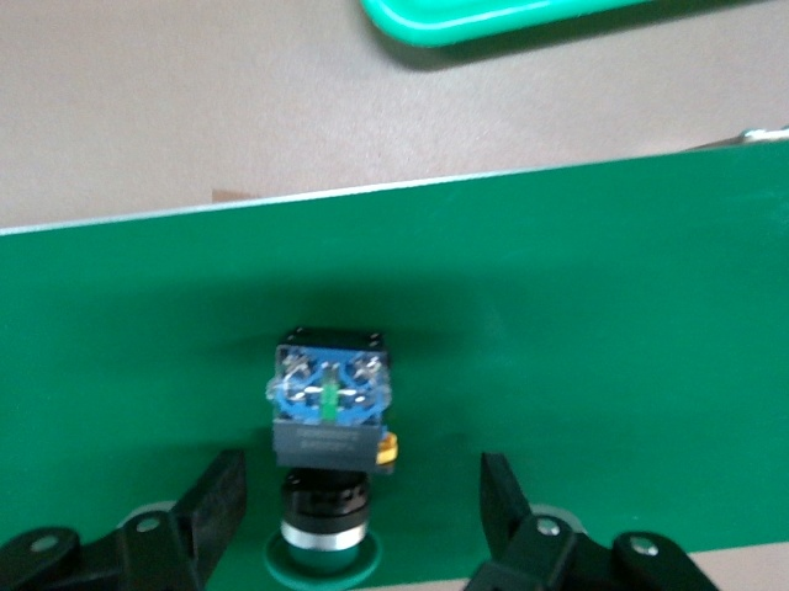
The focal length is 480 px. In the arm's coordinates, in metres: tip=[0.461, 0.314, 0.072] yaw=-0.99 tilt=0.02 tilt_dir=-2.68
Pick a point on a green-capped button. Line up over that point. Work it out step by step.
Green-capped button: pixel (329, 462)
Spot straight below the gripper: (366, 470)
Gap right in the picture ≈ -0.009 m
Gap up in the picture ≈ 0.013 m
Picture right, in the arm's axes = (cos(yaw), sin(yaw)) = (cos(-0.99), sin(-0.99)) = (0.549, -0.836)
Picture up, in the arm's axes = (-sin(yaw), cos(yaw)) = (0.836, 0.549)
Move = gap right · picture right + gap up · picture up = -0.009 · (0.549, -0.836) + 0.013 · (0.836, 0.549) = (0.006, 0.015) m
Goal = tip + move = (0.461, 0.314) + (0.006, 0.015) = (0.467, 0.329) m
Distance to move = √(0.006² + 0.015²) = 0.016 m
Lined up already (within 0.02 m)? 0.016 < 0.02, so yes
